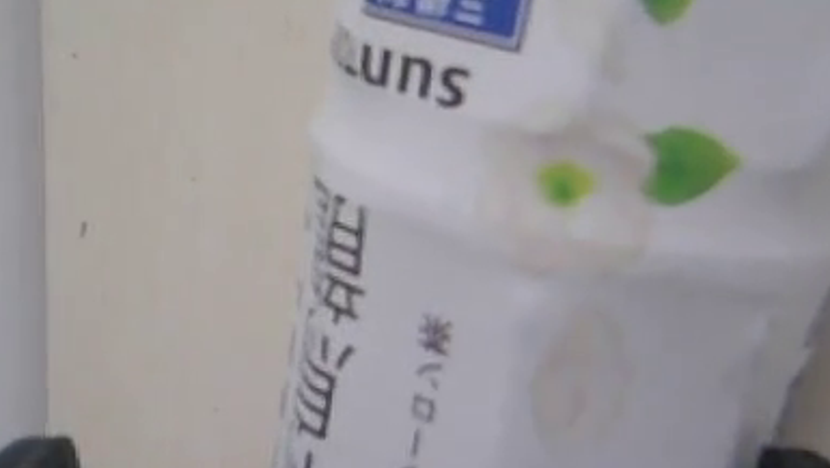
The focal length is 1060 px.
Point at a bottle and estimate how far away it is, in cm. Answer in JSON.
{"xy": [572, 328], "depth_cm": 10.0}
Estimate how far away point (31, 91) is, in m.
0.242
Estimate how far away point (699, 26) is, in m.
0.092
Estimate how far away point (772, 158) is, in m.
0.096
